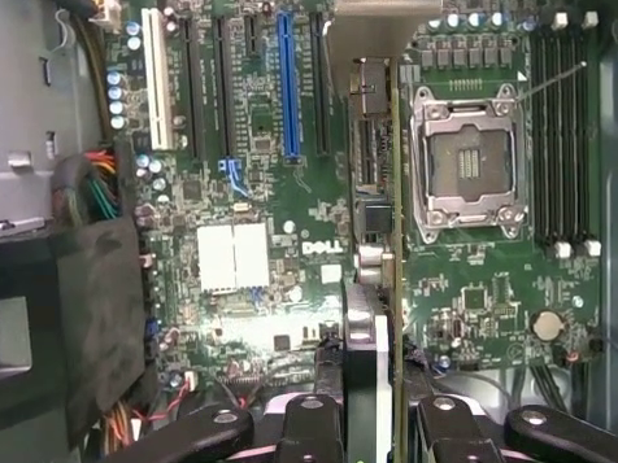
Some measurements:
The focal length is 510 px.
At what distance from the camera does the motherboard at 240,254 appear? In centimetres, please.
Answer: 33.8
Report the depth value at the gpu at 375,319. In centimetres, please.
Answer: 13.4
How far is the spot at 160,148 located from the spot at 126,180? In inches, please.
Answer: 1.1
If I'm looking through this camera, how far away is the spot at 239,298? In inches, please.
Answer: 13.6
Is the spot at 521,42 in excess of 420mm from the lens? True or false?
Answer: False.
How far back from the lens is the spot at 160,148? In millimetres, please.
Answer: 325
